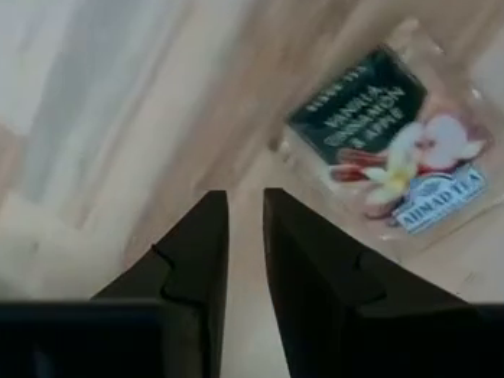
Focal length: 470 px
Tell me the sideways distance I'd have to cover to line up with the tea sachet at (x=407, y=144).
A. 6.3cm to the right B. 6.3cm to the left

A

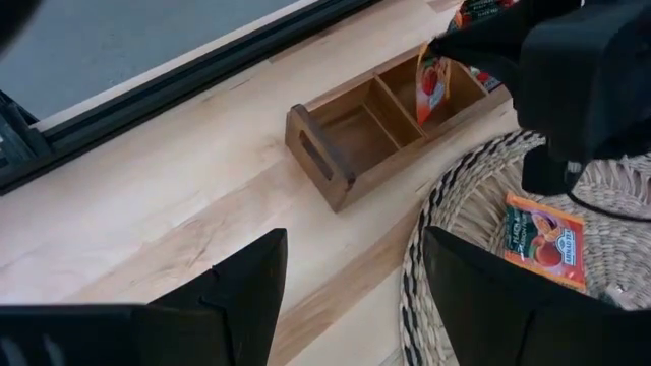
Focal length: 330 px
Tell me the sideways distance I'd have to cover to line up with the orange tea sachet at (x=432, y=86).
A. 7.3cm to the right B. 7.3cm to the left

A

